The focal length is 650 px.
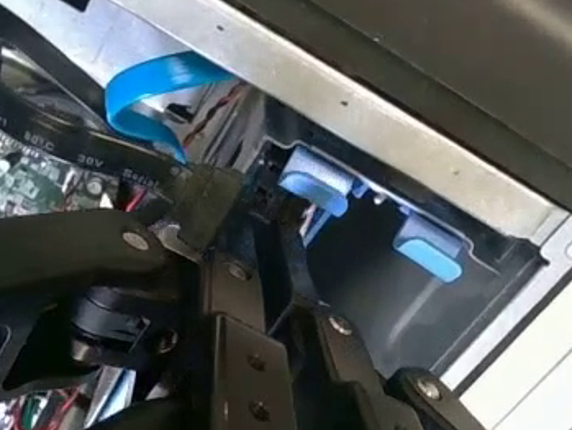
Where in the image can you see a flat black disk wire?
(40, 118)

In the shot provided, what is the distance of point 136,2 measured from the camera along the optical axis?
0.403 ft

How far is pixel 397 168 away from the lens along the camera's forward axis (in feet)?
0.452

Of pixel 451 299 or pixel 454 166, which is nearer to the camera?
pixel 454 166

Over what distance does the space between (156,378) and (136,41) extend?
11.7 centimetres

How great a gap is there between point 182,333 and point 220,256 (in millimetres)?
22

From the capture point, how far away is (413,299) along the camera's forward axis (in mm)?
203

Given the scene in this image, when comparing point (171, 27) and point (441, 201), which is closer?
point (171, 27)

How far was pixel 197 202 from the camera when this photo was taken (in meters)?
0.125

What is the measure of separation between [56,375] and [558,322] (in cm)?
31.0

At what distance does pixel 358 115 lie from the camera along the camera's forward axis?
133 mm

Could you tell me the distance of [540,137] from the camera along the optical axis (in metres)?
0.134

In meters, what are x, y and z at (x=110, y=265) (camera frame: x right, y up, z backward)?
(-0.028, -0.008, -0.100)

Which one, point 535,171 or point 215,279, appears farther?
point 535,171

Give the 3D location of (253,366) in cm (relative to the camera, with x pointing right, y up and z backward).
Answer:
(-0.5, -2.2, -9.3)

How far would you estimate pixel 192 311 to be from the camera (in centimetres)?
10.7

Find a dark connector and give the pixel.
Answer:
(207, 194)

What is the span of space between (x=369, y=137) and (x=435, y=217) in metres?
0.033

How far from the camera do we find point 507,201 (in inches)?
5.55

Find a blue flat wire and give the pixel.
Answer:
(163, 91)
